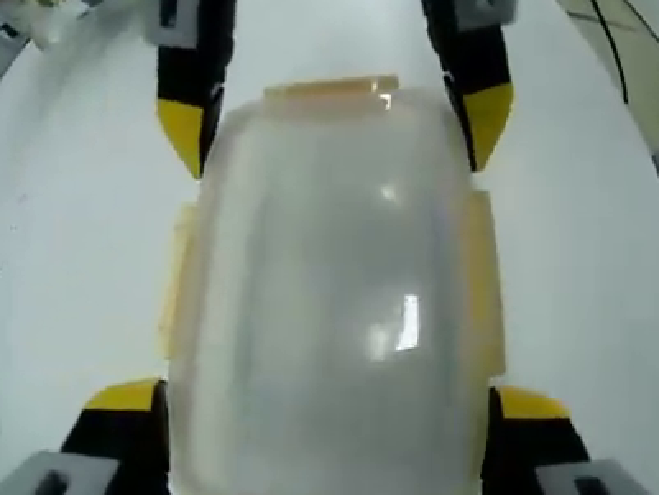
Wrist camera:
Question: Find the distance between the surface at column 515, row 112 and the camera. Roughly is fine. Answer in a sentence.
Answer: The depth is 21 centimeters.

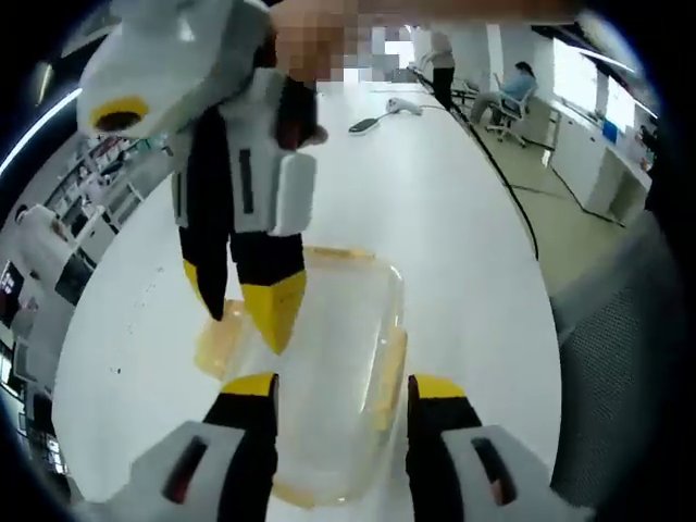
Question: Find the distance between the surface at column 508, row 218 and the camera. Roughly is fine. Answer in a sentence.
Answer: The depth is 27 centimeters.

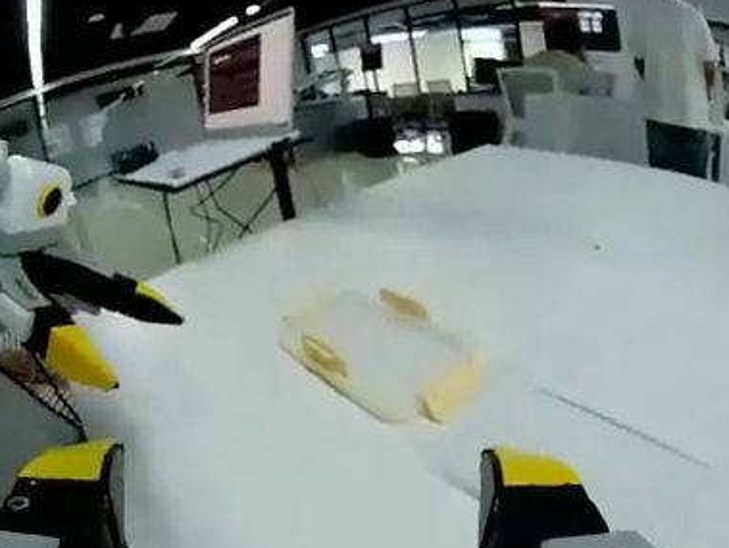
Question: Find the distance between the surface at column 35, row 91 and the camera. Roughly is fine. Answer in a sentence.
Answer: The depth is 371 centimeters.

